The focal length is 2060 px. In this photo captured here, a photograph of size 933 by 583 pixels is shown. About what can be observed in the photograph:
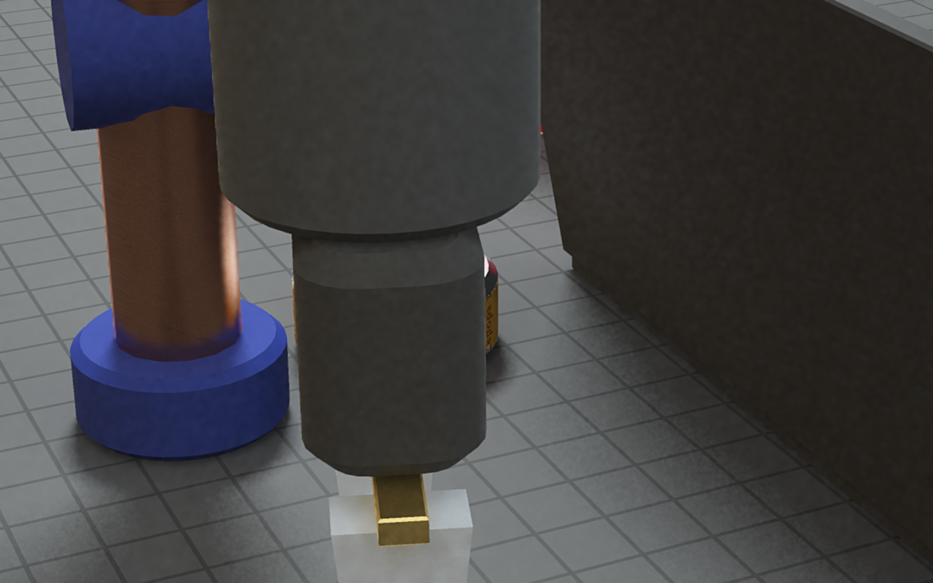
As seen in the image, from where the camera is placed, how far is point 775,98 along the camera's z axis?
686 millimetres

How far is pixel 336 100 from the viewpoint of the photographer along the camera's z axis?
0.375m

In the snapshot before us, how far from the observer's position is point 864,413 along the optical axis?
708 millimetres

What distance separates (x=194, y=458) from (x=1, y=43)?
54.0 centimetres

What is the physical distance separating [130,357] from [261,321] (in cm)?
5.6

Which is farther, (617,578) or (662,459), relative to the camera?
(662,459)

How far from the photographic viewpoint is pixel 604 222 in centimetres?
87.1

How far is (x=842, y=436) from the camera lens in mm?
731

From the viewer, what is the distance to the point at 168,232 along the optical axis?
748 mm

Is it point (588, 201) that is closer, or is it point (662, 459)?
point (662, 459)

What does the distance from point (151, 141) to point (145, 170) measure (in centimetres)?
1.1

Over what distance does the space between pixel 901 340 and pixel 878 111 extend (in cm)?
8.2

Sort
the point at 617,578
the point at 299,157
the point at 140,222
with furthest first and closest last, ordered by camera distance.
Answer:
the point at 140,222, the point at 617,578, the point at 299,157

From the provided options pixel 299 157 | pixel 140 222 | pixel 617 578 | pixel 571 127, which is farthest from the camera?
pixel 571 127

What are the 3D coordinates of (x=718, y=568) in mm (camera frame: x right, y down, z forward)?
(86, 95, 703)

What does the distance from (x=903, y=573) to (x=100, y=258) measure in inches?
16.33

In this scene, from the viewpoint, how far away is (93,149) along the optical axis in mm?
1071

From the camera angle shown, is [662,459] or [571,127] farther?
[571,127]

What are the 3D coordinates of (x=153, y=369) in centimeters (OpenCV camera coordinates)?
(-11.6, 2.9, 76.5)

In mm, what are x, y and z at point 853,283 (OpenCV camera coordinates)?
(128, -3, 682)

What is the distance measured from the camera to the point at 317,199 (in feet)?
1.259

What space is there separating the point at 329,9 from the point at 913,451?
0.376 meters

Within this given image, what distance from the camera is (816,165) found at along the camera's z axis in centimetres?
67.7
